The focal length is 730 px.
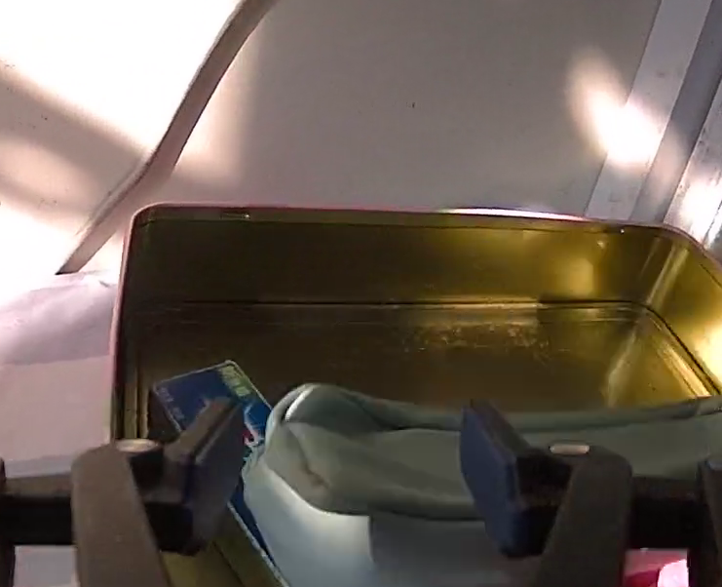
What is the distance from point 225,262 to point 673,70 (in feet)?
1.21

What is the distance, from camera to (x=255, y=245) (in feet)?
1.10

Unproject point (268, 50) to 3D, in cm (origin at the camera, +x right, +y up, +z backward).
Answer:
(-4.8, 12.6, -36.0)

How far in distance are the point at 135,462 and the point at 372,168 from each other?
36.3 cm

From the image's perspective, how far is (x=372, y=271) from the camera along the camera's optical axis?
1.197ft

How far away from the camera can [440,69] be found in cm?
42.4

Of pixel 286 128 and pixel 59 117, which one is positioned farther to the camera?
pixel 286 128

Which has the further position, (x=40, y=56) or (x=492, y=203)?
(x=492, y=203)

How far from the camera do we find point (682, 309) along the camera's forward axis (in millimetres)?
393

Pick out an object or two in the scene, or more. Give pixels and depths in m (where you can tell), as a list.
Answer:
- light blue fabric pouch (368, 478)
- blue toothpaste box (212, 390)
- open gold-lined tin box (427, 292): 0.383 m

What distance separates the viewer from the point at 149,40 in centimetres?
32.5

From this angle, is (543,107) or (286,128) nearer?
(286,128)

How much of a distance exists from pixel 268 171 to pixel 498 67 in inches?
6.49

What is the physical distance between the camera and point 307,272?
0.35 meters

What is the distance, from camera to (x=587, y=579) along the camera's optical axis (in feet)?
0.23

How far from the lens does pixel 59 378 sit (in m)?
0.31

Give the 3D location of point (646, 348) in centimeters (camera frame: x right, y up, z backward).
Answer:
(16.9, -3.4, -40.7)

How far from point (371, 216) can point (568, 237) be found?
4.38 inches
